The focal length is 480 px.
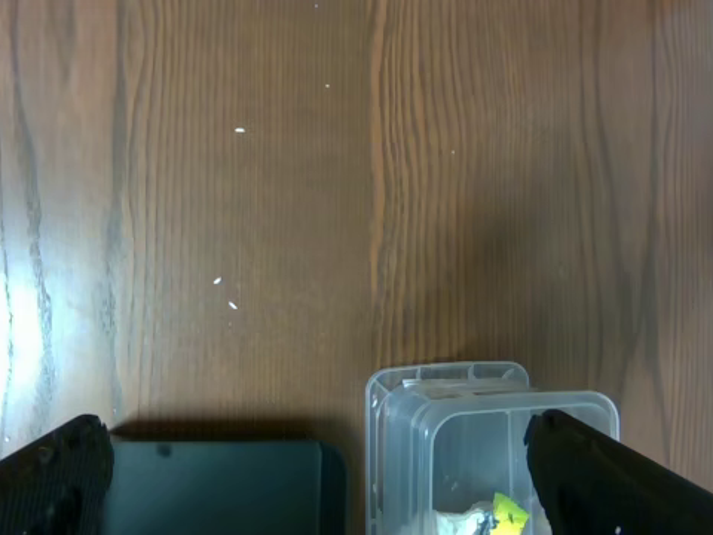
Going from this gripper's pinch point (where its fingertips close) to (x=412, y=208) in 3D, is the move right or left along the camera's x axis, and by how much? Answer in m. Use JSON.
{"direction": "right", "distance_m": 0.053}

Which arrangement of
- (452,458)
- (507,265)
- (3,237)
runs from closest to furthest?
(3,237) < (452,458) < (507,265)

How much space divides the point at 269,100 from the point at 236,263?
129 millimetres

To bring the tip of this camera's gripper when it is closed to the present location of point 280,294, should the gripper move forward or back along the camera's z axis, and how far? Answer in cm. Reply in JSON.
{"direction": "forward", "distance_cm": 27.2}

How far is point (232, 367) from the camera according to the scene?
1.161 ft

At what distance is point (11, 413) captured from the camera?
30.9 cm

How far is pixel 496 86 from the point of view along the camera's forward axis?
1.400 ft

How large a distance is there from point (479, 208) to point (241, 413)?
25.5cm

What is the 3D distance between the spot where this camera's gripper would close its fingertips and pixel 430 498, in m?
0.265

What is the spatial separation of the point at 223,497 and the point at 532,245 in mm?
323

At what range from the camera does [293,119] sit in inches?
14.70

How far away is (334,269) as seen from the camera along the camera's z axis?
380mm

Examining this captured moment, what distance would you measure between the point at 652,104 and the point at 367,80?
0.924 feet

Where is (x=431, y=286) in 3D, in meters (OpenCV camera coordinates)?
(0.061, 0.015, 0.403)

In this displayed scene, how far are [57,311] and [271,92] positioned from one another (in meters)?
0.224

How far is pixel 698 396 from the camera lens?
18.86 inches

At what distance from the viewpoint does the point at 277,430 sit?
0.362 meters

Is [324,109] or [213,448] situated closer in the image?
[213,448]

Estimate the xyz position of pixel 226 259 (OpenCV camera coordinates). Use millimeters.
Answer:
(-98, -6, 355)

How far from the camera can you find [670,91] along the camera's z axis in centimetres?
48.1

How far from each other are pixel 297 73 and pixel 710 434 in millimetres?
503

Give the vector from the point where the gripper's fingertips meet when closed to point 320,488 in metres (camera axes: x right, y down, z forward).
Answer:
(-0.019, 0.133, 0.267)

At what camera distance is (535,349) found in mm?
430

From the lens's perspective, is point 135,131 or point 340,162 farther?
point 340,162

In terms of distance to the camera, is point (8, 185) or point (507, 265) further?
point (507, 265)

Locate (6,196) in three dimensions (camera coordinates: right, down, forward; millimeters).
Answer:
(-241, -49, 312)

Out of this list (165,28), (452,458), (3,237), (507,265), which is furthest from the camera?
(507,265)
